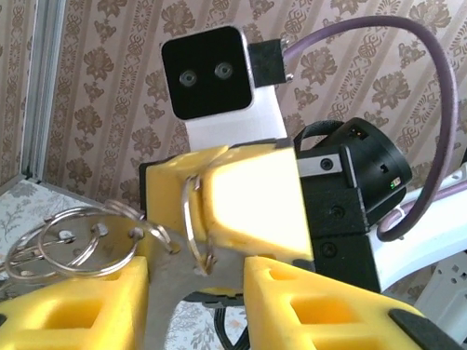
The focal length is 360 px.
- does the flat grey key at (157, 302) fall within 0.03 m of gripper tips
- Yep.
